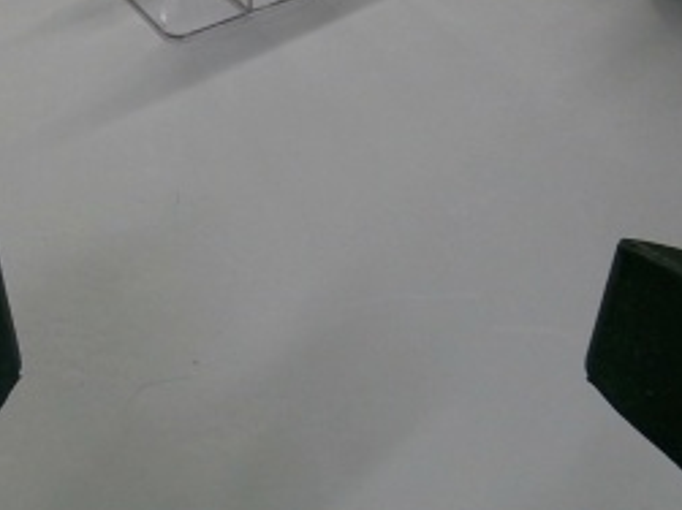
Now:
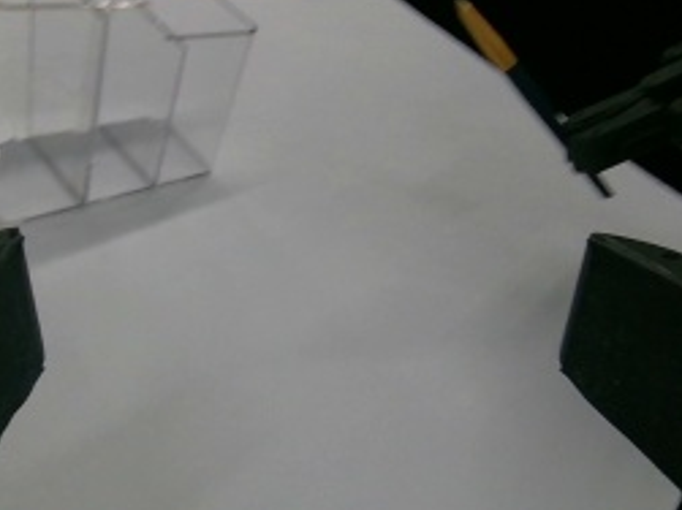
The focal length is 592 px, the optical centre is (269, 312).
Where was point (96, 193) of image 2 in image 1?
[260, 1]
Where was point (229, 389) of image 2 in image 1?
[425, 181]
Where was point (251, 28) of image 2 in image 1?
out of view
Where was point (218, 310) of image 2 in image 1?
[403, 106]
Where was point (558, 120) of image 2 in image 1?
moved
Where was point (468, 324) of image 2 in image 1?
out of view
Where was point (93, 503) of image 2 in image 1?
[304, 287]
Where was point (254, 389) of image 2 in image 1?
[451, 181]
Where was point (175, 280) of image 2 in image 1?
[353, 80]
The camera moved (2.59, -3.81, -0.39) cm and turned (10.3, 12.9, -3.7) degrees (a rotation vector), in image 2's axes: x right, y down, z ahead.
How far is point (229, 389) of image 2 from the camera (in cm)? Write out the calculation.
In image 1: (425, 181)
Lens distortion: small
With the camera's turn undone = (425, 181) rotated by (-10.3, -12.9, 3.7) degrees = (290, 298)
Shift in y = 298 − 389 = -91 px
Pixels from centre = 298 − 312 = -14 px
Depth = (focal length × move down − pixels from centre × move ahead) ÷ shift = (592 × (-3.81) − (-14) × (-0.39)) ÷ (-91) = (-2255.52 − 5.46) ÷ (-91) = -2260.98 ÷ (-91) = 24.8 cm
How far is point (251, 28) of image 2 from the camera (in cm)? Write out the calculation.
In image 1: out of view, so can't triangulate
Depth by eye ≈ 27.9 cm
